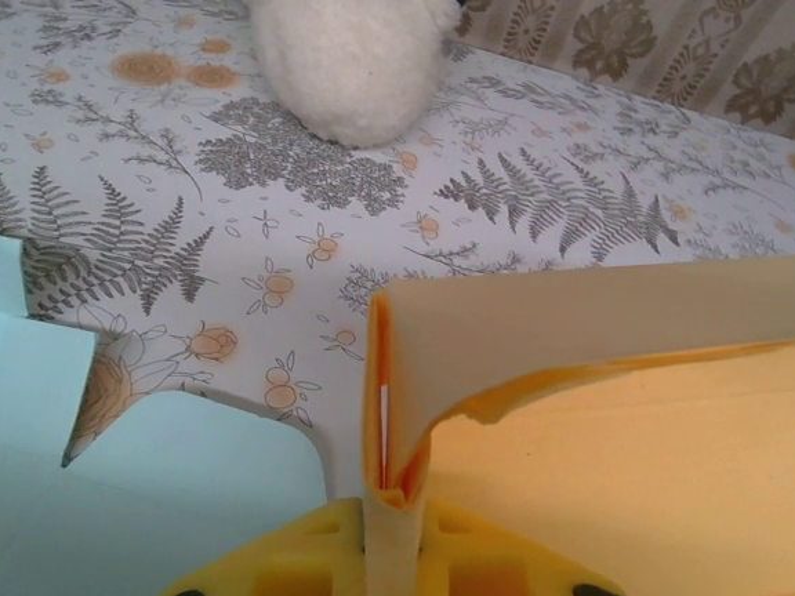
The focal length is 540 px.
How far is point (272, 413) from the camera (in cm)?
21.9
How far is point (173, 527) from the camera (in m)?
0.19
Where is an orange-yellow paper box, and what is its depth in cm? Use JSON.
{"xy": [619, 414], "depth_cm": 10.0}
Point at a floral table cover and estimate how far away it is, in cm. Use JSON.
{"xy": [113, 134], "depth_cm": 30.2}
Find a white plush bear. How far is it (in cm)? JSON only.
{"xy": [352, 65], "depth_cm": 27.5}
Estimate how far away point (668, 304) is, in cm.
7.0
